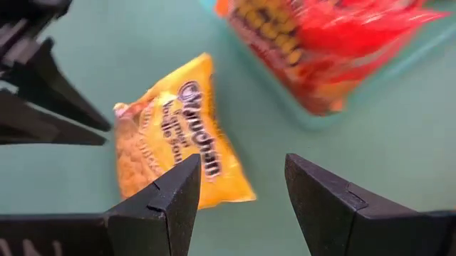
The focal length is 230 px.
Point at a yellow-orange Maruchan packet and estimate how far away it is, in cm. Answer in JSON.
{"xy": [168, 130], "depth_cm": 19.6}
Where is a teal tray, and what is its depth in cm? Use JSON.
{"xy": [437, 33], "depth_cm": 21.7}
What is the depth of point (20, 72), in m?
0.15
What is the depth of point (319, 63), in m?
0.15
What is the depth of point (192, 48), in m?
0.27
